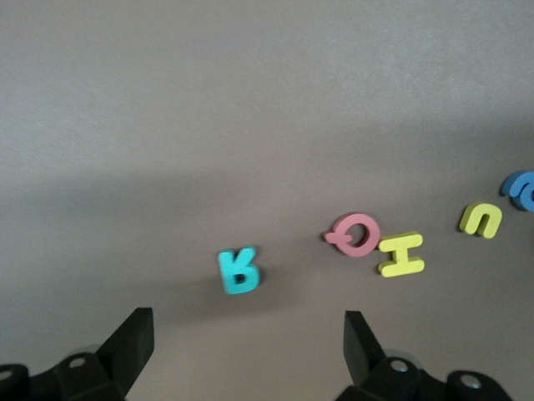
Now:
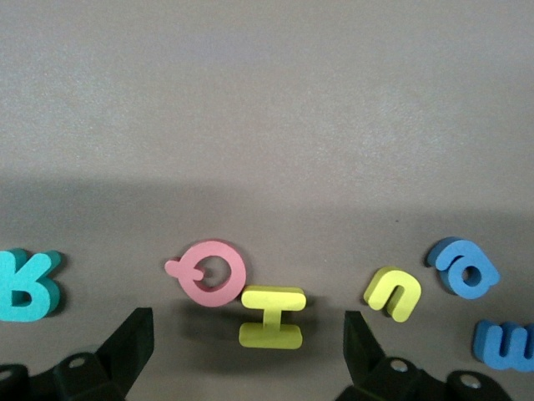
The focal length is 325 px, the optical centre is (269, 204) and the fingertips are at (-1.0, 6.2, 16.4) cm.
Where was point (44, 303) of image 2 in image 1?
[254, 278]
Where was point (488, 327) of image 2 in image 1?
out of view
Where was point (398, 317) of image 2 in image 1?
[487, 235]
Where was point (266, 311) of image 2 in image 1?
[397, 251]
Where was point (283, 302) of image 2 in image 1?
[407, 243]
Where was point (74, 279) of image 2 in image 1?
[267, 259]
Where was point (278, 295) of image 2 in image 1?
[403, 239]
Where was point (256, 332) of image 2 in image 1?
[392, 266]
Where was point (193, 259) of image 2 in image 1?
[343, 229]
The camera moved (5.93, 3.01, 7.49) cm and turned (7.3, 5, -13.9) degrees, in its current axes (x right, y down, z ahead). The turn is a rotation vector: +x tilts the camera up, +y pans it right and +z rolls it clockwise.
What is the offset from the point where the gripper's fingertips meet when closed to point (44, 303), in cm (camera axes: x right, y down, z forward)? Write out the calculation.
In image 1: (254, 278)
Lens distortion: small
Without the rotation = (254, 278) rotated by (-7.3, -5, 13.9) degrees = (201, 314)
Shift in x = 201 - 44 = 157 px
Pixels from centre = 201 - 269 = -68 px
Depth = (focal length × move right - pixels from centre × move ahead) / shift = (325 × 5.93 - (-68) × 7.49) / 157 = (1927.25 - (-509.32)) / 157 = 2436.57 / 157 = 15.5 cm
Right of the camera ≈ -10.9 cm
Down from the camera ≈ 4.8 cm
Offset = (right, down, depth) - fingertips = (-10.9, 4.8, 15.5) - (-1.0, 6.2, 16.4) = (-9.9, -1.4, -0.9) cm
Between the fingers? no
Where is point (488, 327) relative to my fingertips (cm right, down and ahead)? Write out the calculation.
In image 1: out of view, so can't triangulate
Depth ≈ 16.8 cm
Right of the camera ≈ 11.5 cm
Down from the camera ≈ 6.4 cm
Offset = (right, down, depth) - fingertips = (11.5, 6.4, 16.8) - (-1.0, 6.2, 16.4) = (12.5, 0.2, 0.4) cm
Between the fingers? no
